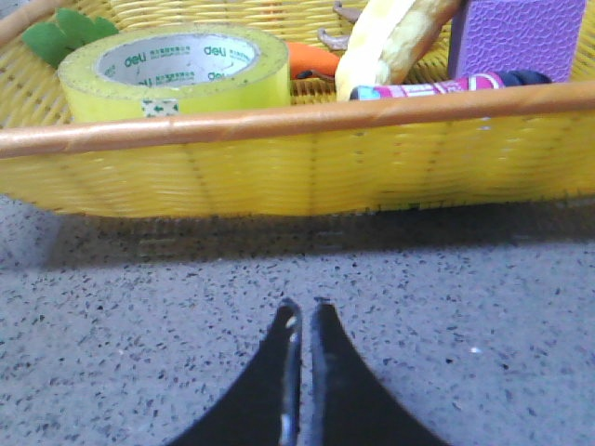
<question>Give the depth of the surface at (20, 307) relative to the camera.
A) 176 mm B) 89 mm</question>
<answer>A</answer>
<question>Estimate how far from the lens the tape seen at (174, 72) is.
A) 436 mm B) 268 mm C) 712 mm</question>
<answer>B</answer>
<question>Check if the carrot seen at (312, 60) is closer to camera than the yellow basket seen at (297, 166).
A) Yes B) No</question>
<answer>B</answer>
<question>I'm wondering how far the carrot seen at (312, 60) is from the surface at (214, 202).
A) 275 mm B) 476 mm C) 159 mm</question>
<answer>C</answer>
